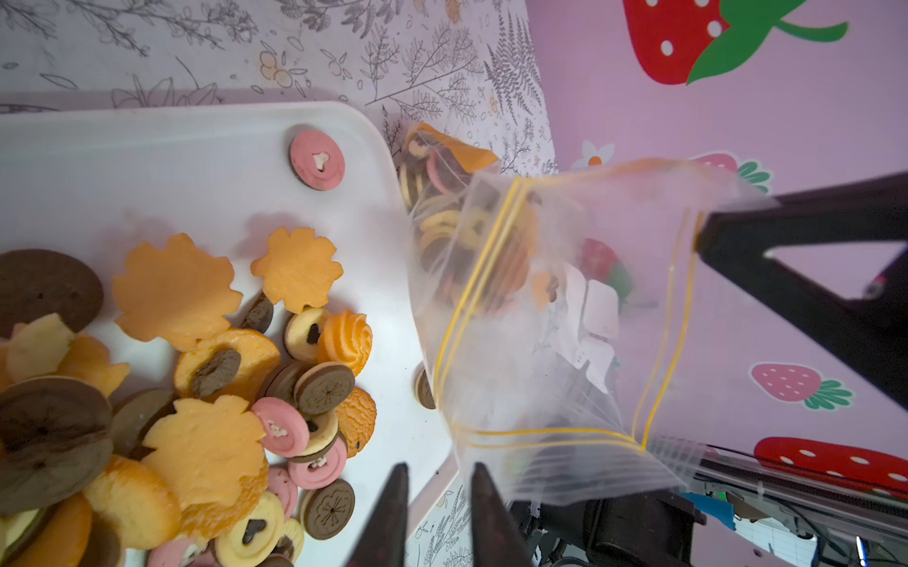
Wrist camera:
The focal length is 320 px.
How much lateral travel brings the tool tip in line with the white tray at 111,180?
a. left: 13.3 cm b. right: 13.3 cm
a
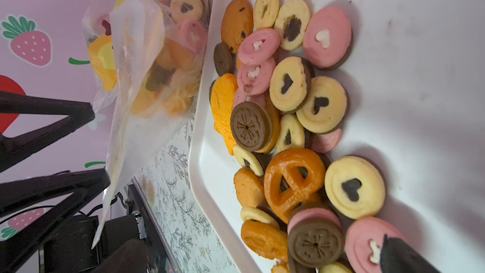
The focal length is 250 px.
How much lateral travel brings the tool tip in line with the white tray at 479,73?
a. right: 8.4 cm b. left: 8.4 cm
a
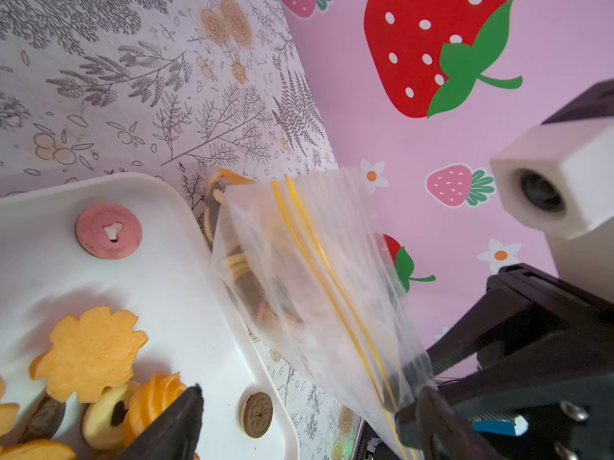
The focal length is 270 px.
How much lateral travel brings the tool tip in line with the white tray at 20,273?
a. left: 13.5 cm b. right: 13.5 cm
a
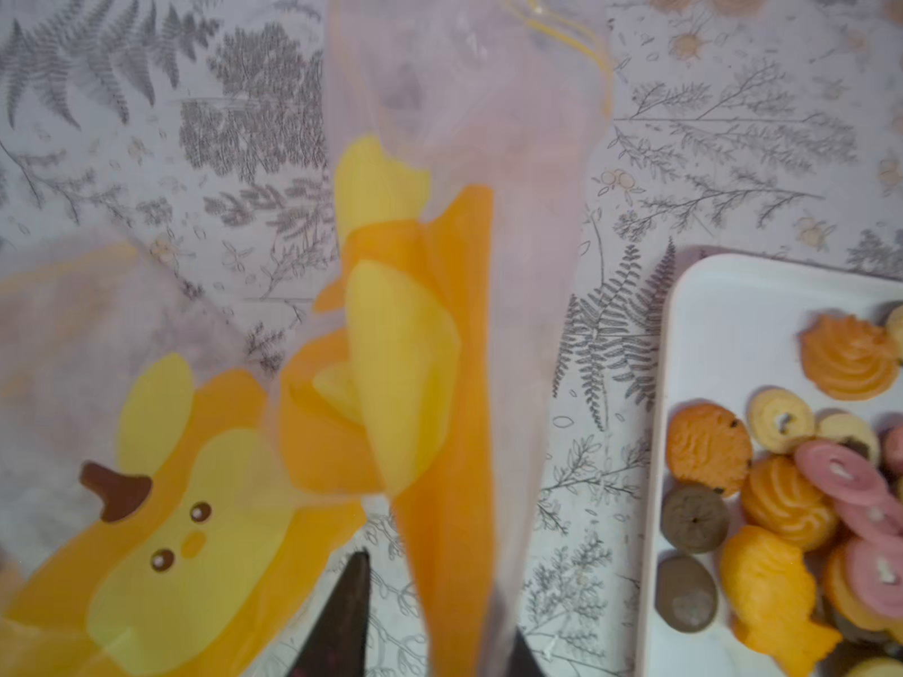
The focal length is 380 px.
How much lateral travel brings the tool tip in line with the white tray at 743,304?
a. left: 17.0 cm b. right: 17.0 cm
b
